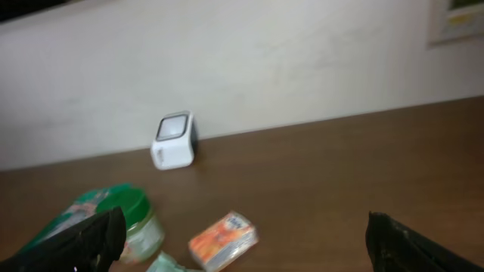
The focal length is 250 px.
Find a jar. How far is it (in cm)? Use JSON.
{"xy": [145, 234], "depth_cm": 32.2}
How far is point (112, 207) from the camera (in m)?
0.318
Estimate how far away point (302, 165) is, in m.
0.462
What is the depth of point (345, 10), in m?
0.515
